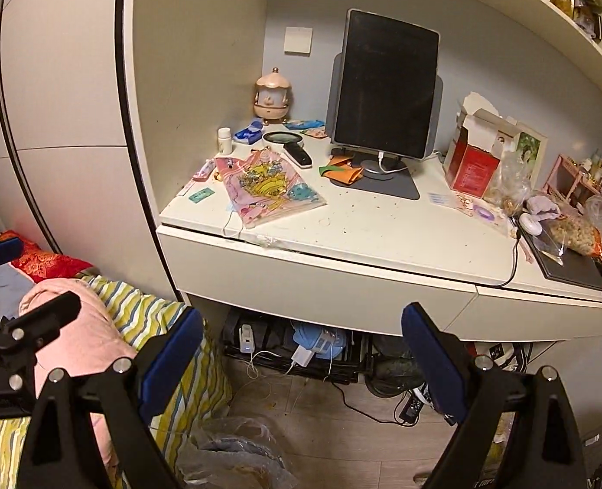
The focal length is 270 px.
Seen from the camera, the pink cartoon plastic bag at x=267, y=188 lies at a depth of forty-nine centimetres.
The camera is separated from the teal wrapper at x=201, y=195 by forty-seven centimetres.
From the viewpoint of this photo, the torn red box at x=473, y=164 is fifty-four centimetres away.
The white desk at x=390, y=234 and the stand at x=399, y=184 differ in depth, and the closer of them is the white desk.
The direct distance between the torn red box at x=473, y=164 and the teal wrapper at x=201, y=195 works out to sixty-three centimetres.
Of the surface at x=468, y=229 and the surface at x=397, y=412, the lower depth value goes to the surface at x=468, y=229.
